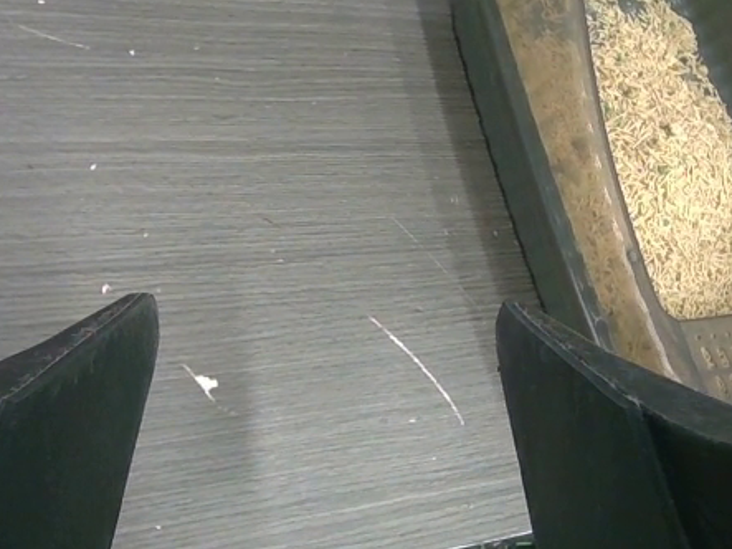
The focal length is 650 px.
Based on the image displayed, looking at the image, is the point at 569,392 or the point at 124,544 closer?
the point at 569,392

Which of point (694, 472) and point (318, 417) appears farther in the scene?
point (318, 417)

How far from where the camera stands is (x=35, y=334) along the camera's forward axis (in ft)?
0.983

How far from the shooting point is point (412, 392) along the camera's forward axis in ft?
1.176

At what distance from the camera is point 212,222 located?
1.120ft

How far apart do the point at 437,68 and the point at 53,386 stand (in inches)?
14.47

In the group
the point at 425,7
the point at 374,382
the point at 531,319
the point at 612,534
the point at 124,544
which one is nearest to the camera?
the point at 612,534

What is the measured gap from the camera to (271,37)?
1.246 feet

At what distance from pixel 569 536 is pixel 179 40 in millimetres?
337

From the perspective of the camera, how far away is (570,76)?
1.088 feet

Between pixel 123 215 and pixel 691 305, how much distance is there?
34.9 centimetres

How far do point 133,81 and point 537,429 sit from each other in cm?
30.3

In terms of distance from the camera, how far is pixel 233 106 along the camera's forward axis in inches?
14.21

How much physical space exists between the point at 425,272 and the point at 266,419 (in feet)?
0.404

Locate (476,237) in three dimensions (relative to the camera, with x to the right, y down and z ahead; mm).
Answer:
(67, -23, 396)

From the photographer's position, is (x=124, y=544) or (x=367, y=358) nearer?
(x=124, y=544)

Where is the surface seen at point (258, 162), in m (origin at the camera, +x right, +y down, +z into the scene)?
(-0.061, -0.063, 0.358)

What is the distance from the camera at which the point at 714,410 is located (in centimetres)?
8.9

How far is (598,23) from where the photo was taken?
0.473 metres

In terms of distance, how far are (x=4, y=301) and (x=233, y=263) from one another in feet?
0.366

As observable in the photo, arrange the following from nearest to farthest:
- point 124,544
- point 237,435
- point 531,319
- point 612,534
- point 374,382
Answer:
point 612,534 → point 531,319 → point 124,544 → point 237,435 → point 374,382

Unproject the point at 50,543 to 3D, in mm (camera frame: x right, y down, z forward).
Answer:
(-47, 40, 95)

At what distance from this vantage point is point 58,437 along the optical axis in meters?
0.097
